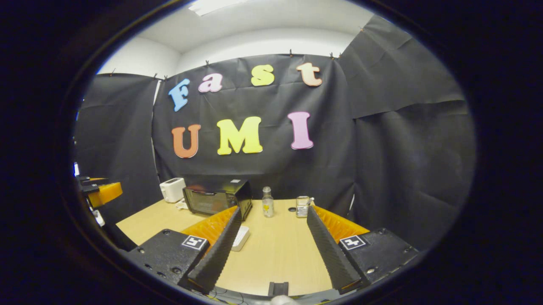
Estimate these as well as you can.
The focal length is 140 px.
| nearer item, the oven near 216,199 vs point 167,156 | The oven near 216,199 |
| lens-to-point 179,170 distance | 1.064 metres |
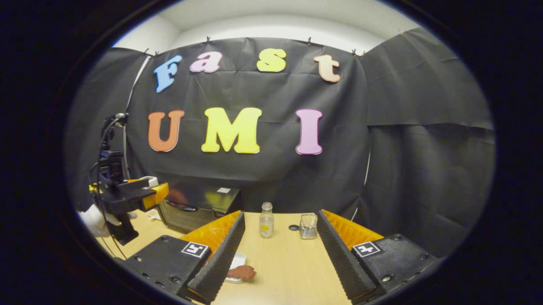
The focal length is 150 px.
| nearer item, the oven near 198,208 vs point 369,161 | The oven near 198,208 |
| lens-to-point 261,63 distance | 0.810 metres |
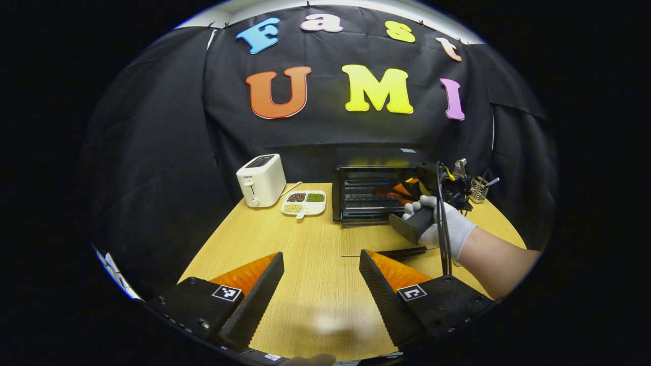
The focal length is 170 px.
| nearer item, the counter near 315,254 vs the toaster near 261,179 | The counter |
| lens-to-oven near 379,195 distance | 0.512 metres |
